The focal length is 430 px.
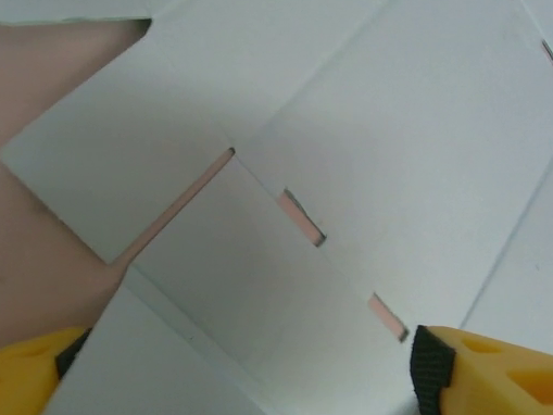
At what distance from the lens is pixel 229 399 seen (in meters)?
0.107

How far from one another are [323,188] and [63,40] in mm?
81

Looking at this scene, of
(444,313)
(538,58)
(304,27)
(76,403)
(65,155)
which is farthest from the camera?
(538,58)

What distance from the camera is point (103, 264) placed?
0.100 m

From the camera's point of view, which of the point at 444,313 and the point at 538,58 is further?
the point at 538,58

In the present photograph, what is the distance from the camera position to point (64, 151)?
0.096m

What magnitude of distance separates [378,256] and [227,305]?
0.054 metres

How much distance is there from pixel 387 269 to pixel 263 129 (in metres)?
0.061

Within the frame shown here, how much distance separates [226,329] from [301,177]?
0.158 feet

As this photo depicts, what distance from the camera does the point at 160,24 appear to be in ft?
0.358

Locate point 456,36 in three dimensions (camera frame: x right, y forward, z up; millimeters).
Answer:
(69, 166, 66)

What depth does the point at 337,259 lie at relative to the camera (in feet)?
0.434

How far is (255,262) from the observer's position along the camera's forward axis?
0.119 metres

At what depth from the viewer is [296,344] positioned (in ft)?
0.404

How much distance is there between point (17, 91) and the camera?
0.092 meters

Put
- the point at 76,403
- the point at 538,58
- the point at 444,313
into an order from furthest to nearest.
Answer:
the point at 538,58 → the point at 444,313 → the point at 76,403

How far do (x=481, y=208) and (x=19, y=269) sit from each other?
155 mm

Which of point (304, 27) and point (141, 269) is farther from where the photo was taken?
point (304, 27)

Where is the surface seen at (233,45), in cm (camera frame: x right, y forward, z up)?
(-1.2, 11.9, 4.6)

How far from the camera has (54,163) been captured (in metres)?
0.095

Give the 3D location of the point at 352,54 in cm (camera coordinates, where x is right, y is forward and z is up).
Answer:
(2.5, 14.0, 5.0)

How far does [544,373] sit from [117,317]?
82mm

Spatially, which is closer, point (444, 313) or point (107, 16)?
point (107, 16)
